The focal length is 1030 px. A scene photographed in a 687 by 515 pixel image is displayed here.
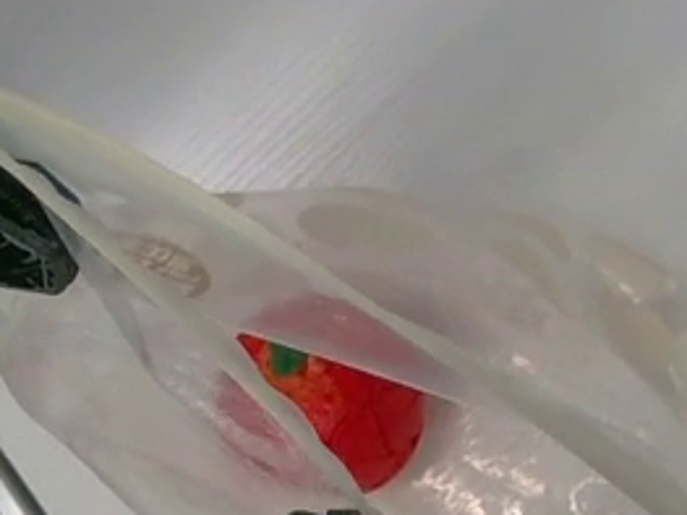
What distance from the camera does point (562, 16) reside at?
0.370m

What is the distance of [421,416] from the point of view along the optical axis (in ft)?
1.109

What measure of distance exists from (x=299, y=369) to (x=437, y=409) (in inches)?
2.62

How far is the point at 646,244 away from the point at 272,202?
0.135 metres

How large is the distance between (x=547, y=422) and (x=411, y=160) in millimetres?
108

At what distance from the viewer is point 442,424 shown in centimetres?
34.8

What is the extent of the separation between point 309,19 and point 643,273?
0.157 metres

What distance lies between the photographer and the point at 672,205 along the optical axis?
346 mm

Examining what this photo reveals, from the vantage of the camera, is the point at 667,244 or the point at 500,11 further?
the point at 500,11

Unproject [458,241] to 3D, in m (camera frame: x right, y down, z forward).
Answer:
(0.040, -0.005, 0.361)

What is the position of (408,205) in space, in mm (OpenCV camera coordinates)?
(23, -18, 372)

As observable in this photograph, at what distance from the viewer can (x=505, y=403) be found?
1.095 ft

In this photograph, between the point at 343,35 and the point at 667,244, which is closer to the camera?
the point at 667,244

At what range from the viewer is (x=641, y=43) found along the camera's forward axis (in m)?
0.360

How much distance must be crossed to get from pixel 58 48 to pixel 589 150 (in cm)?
21.8

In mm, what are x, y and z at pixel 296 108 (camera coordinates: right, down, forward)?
(-17, -55, 394)

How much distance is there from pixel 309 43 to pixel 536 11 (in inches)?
3.33

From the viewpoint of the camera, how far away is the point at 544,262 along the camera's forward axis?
35.0 cm

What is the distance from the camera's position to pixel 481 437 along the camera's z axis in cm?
34.1

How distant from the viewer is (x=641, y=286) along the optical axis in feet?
1.114
